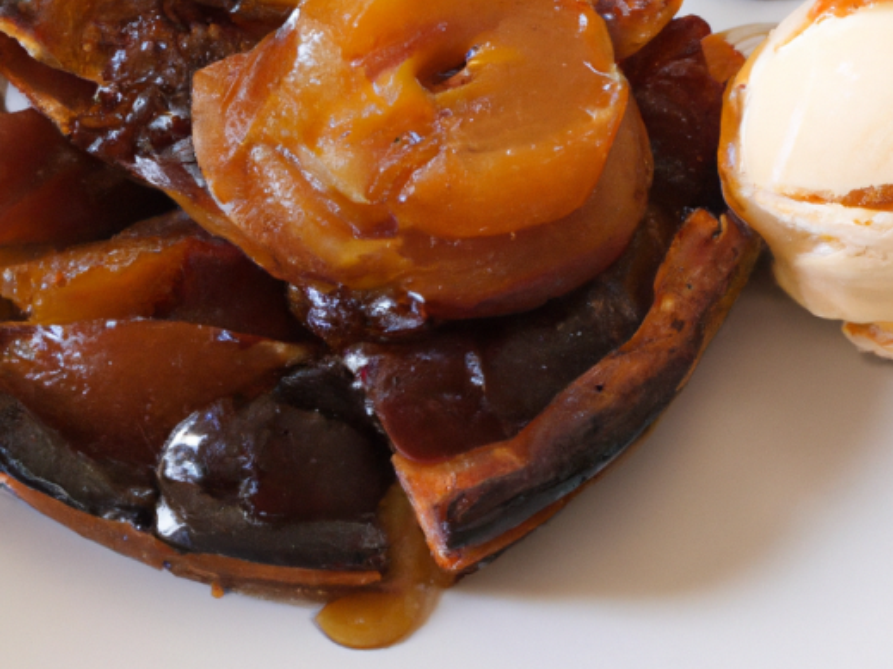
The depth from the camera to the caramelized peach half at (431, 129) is 0.193 m.
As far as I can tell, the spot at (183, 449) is 0.195 m from the camera.
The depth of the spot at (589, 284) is 0.211 m.
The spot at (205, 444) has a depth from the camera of 0.195 m.
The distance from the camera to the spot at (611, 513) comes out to 0.219 m.
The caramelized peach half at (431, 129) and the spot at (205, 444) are 0.056 m apart.
